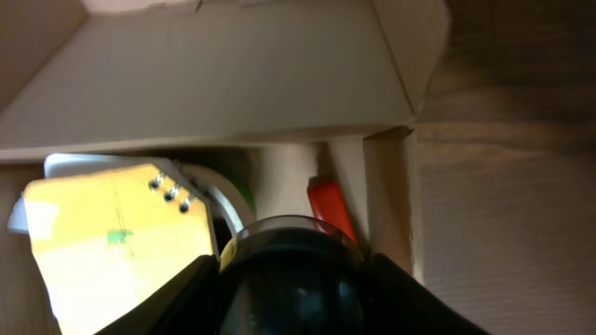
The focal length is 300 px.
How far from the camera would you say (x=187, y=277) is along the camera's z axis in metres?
0.075

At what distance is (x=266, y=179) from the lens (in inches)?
8.77

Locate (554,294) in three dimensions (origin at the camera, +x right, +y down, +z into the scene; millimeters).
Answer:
(184, 91, 213)

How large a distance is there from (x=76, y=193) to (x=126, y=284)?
0.045 m

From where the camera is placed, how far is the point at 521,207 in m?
0.211

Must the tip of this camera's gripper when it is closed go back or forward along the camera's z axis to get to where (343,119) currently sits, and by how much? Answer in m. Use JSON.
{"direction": "forward", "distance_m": 0.025}

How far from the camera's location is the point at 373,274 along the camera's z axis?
0.271 feet

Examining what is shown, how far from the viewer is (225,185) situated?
0.524 ft

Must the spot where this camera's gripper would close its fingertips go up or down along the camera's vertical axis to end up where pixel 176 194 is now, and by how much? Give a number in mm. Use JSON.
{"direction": "up", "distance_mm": 23}

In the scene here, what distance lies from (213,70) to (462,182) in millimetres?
181

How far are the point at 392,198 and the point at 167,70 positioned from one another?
0.131 meters

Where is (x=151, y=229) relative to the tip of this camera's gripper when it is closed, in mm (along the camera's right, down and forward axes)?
(-60, -8, 32)

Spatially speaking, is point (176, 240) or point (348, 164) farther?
point (348, 164)

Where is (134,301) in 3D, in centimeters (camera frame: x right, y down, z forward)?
(-6.7, 5.6, 12.5)

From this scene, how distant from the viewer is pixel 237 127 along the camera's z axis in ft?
0.407

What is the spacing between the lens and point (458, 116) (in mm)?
211

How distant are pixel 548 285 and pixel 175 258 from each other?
9.86 inches

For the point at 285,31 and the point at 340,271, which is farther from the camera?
the point at 285,31

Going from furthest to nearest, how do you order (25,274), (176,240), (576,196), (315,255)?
(576,196)
(25,274)
(176,240)
(315,255)

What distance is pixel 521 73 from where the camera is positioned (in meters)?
0.206

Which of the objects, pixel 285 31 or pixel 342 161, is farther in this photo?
pixel 342 161

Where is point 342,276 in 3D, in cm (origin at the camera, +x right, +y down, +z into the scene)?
(1.3, 3.0, 8.1)

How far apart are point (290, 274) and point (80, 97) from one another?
142mm

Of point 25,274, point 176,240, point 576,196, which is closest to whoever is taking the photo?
point 176,240

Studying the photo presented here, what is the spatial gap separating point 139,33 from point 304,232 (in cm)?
17.5

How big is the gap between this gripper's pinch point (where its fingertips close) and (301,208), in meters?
0.128

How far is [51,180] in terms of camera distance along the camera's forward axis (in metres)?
0.134
